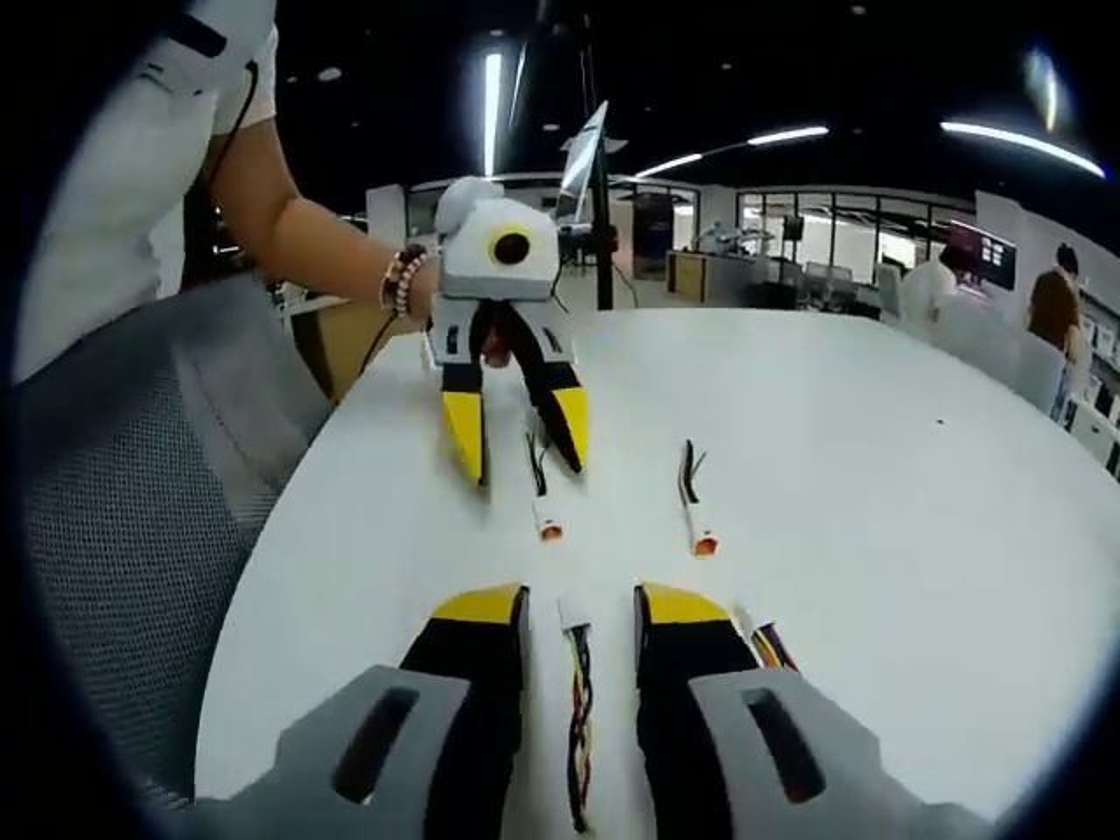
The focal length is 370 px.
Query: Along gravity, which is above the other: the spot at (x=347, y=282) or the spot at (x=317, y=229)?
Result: The spot at (x=317, y=229).
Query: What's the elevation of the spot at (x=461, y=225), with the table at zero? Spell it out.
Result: Fourteen centimetres.
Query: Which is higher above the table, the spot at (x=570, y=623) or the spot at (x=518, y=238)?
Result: The spot at (x=518, y=238).
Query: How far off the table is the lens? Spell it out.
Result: Thirteen centimetres.
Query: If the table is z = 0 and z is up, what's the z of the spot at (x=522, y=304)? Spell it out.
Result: Eight centimetres.
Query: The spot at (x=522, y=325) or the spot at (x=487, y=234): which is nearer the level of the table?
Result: The spot at (x=522, y=325).
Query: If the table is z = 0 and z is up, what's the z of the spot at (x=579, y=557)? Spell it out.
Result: Zero centimetres.
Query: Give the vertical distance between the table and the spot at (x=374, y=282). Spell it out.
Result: Eleven centimetres.
